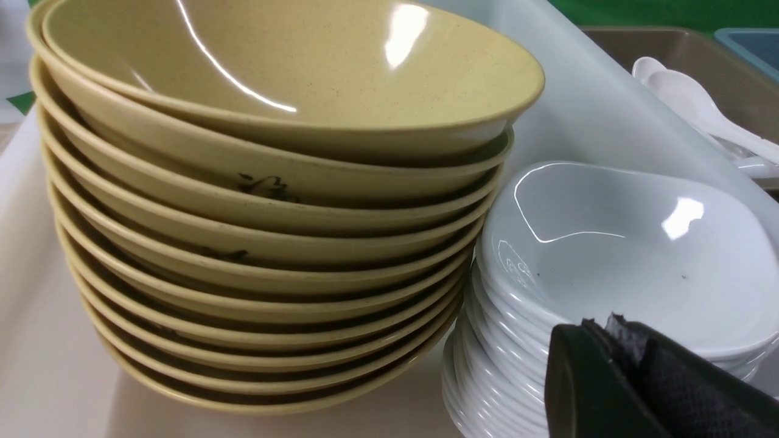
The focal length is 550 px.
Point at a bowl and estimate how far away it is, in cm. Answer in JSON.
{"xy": [404, 84], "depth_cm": 34.0}
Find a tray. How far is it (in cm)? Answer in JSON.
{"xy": [599, 122], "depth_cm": 41.7}
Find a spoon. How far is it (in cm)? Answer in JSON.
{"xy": [674, 87], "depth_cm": 53.2}
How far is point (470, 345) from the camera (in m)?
0.28
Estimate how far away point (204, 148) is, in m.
0.18
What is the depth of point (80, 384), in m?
0.29
